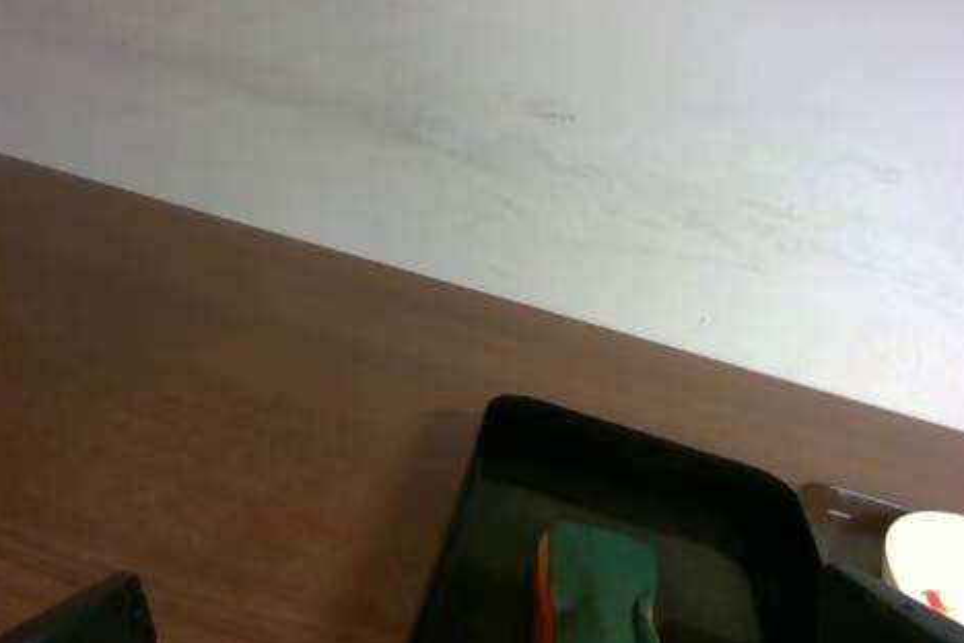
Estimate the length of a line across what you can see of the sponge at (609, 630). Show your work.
Actual span ≈ 5.1 cm
Opposite edges: (536, 630), (653, 630)
Apparent span = 653 − 536 = 117 px
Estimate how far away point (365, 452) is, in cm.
38.9
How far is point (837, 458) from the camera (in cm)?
52.3
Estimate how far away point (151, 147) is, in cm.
61.9
